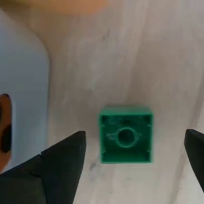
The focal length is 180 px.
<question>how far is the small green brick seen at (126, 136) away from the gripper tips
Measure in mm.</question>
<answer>The fingertips are 6 mm from the small green brick seen at (126, 136).</answer>
